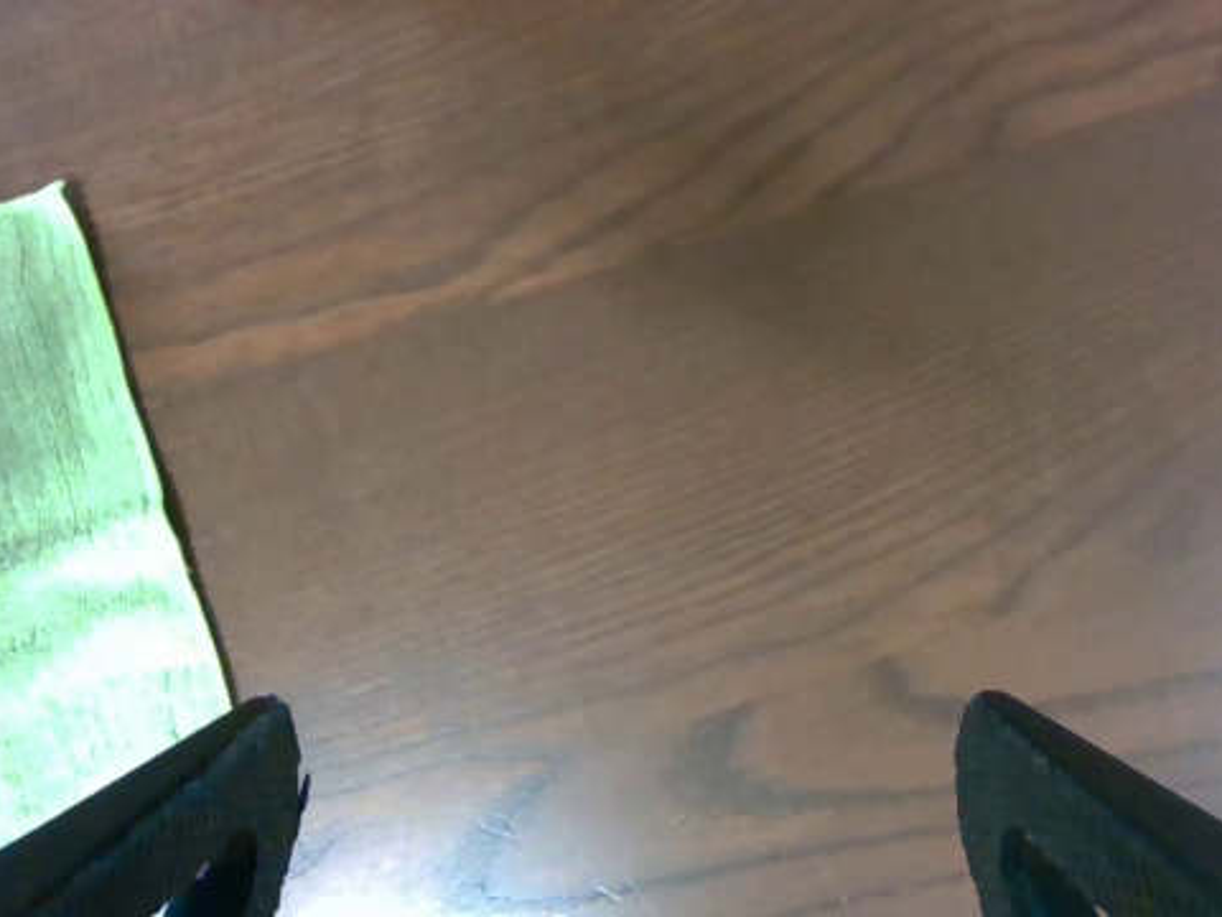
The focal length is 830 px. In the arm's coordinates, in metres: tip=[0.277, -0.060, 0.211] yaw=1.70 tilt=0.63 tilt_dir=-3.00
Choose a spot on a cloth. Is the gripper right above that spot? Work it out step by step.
Cloth: at (16, 666)
Where the gripper would land: (624, 662)
Offset right in the picture ≈ -0.233 m
Offset up in the picture ≈ -0.004 m
Picture right, in the arm's axes = (cos(yaw), sin(yaw)) = (cos(1.70), sin(1.70)) = (-0.129, 0.992)
Picture up, in the arm's axes = (-sin(yaw), cos(yaw)) = (-0.992, -0.129)
Move = offset right × picture right + offset up × picture up = -0.233 × (-0.129, 0.992) + (-0.004) × (-0.992, -0.129) = (0.034, -0.231) m
Target = tip + move = (0.277, -0.060) + (0.034, -0.231) = (0.311, -0.291) m
Length of the move = √(0.034² + (-0.231)²) = 0.233 m
Lined up (within 0.02 m)? 0.233 ≥ 0.02, so no
